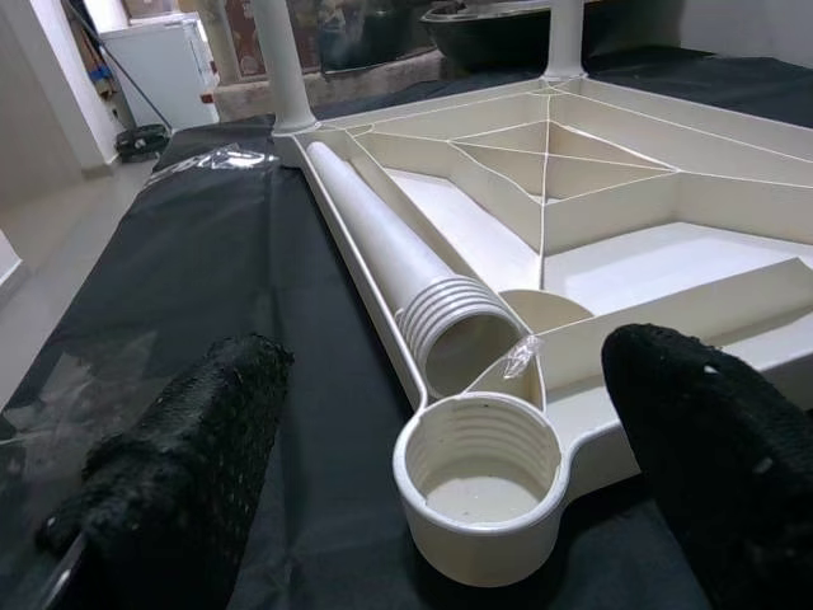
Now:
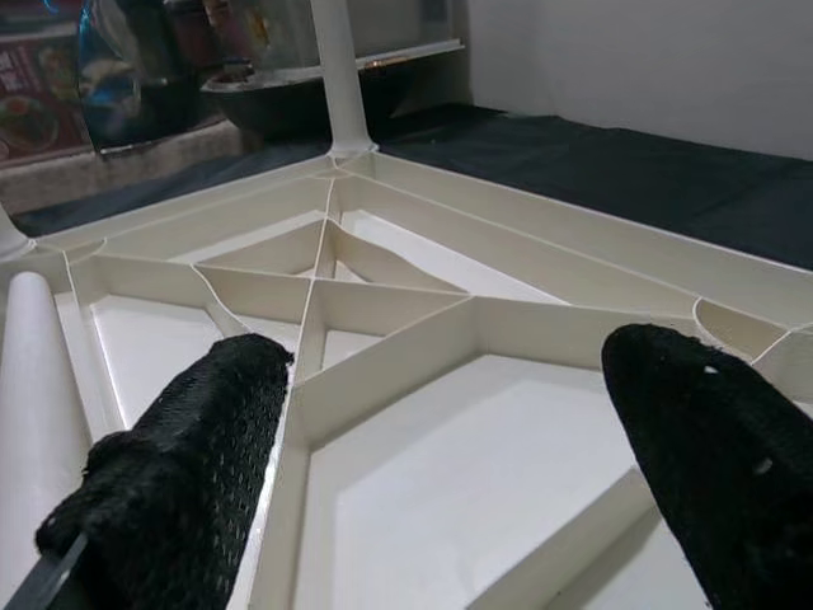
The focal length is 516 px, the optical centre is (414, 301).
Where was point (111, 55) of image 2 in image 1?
out of view
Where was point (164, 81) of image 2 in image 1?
[382, 14]
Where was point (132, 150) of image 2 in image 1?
[349, 73]
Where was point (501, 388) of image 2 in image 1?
[698, 240]
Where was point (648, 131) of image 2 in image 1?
out of view
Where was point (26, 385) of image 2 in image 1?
[356, 195]
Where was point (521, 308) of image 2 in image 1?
[727, 181]
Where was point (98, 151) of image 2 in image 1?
[323, 72]
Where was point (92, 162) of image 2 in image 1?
[317, 81]
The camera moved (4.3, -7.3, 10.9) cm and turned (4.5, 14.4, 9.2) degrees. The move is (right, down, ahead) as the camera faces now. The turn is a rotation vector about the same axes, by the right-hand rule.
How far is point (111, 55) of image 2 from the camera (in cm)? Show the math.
Same point in image 1: out of view, so can't triangulate
Estimated depth ≈ 90.7 cm
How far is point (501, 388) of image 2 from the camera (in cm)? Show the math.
Same point in image 1: (698, 240)
Lens distortion: small
Corrected for the turn = (698, 240) rotated by (-4.5, -14.4, -9.2) degrees = (537, 254)
Disparity in y = 254 - 388 = -134 px
Pixels from centre = 254 - 301 = -47 px
Depth = (focal length * move down - pixels from centre * move ahead) / disparity = (516 * (-7.3) - (-47) * 10.9) / (-134) = (-3766.8 - (-512.3)) / (-134) = -3254.5 / (-134) = 24.3 cm
